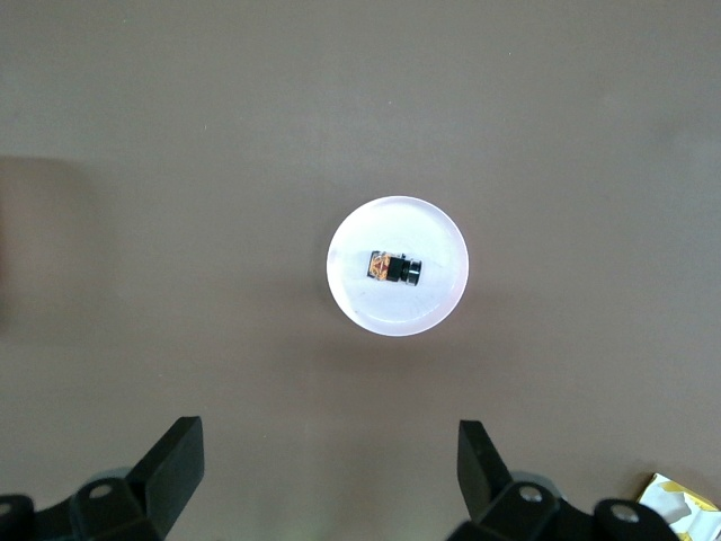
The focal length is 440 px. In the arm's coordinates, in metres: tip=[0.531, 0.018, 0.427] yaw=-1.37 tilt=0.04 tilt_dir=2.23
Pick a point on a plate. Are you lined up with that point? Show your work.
Plate: at (399, 225)
Going straight down, the gripper lands at: (362, 274)
Offset right in the picture ≈ 0.050 m
Offset up in the picture ≈ 0.064 m
Picture right, in the arm's axes = (cos(yaw), sin(yaw)) = (cos(-1.37), sin(-1.37)) = (0.199, -0.980)
Picture up, in the arm's axes = (-sin(yaw), cos(yaw)) = (0.980, 0.199)
Move = offset right × picture right + offset up × picture up = 0.050 × (0.199, -0.980) + 0.064 × (0.980, 0.199) = (0.073, -0.036) m
New position = tip + move = (0.531, 0.018) + (0.073, -0.036) = (0.604, -0.018) m
Distance to move = √(0.073² + (-0.036)²) = 0.081 m
Lined up (within 0.02 m)? 0.081 ≥ 0.02, so no
